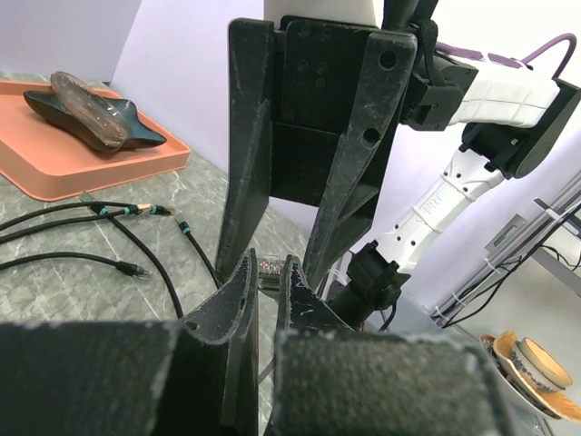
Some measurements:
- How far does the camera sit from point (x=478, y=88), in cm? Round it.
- 32 centimeters
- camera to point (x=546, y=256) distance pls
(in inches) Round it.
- 28 inches
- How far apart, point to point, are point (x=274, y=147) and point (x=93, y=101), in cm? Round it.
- 56 centimeters
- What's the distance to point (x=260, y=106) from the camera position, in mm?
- 169 millimeters
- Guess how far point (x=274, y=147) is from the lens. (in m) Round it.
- 0.20 meters
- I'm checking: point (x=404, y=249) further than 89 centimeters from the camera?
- no
